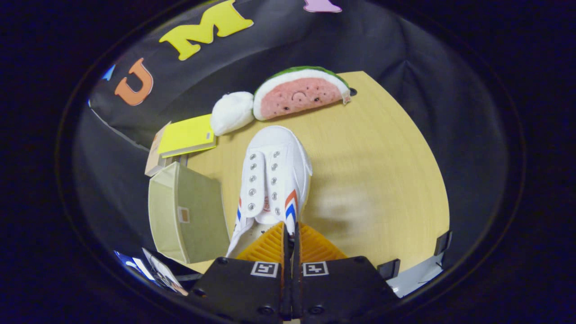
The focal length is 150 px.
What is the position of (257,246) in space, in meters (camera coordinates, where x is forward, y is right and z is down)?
(0.090, -0.026, 0.070)

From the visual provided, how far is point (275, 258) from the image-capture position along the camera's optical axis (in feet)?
0.251

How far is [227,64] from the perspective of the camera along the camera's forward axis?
221mm

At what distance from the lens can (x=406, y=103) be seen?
1.002ft

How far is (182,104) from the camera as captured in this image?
0.286m

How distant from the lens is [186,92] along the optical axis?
258 millimetres

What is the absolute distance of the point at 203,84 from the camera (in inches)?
10.00

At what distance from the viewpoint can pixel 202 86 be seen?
25.9cm

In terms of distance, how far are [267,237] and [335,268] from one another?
6.7 centimetres

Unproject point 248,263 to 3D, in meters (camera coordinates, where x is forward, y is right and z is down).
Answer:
(0.060, -0.024, 0.063)

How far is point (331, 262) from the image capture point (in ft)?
0.202

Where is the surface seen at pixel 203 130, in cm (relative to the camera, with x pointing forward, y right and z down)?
(30.7, -22.6, -10.2)

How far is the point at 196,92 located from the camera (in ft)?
0.881
